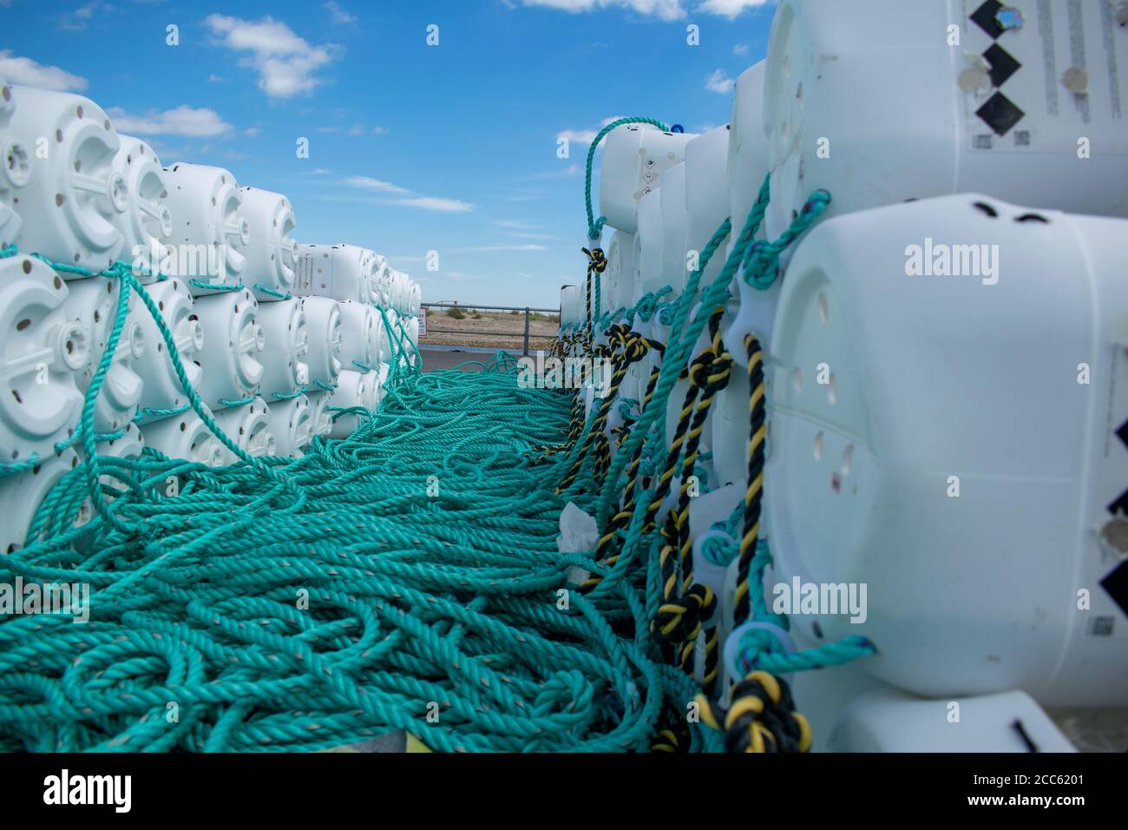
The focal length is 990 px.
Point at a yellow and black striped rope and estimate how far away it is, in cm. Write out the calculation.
Location: (754, 477)
Endpoints: (744, 622), (754, 334)
Apparent size = √((754 - 744)² + (622 - 334)²) = 288 px
Real size ≈ 49.7 cm
Distance = focal length · real size / apparent size = 990 · 49.7 / 288 = 170.8 cm
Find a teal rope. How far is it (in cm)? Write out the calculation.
Location: (591, 157)
Endpoints: (587, 237), (626, 117)
Apparent size = √((626 - 587)² + (237 - 117)²) = 126 px
Real size ≈ 50.7 cm
Distance = focal length · real size / apparent size = 990 · 50.7 / 126 = 398.4 cm
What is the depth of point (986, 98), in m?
1.584
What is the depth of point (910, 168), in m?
1.583
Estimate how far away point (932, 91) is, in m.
1.585
